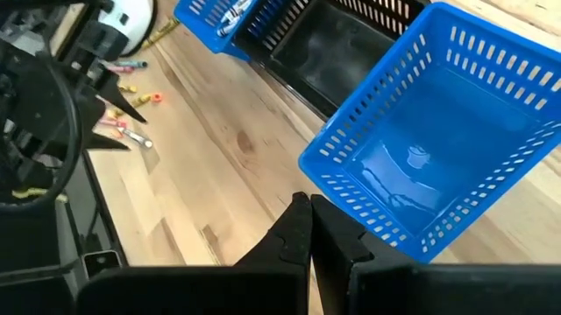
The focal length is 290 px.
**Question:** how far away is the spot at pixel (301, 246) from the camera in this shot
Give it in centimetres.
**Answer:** 6.5 cm

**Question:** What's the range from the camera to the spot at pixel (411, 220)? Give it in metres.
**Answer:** 0.229 m

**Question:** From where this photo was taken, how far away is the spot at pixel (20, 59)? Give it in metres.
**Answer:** 0.230 m

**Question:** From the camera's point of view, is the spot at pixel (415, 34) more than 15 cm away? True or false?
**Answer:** True

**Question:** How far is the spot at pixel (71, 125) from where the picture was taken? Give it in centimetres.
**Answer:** 22.7 cm

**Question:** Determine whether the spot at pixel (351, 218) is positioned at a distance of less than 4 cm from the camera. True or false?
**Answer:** False

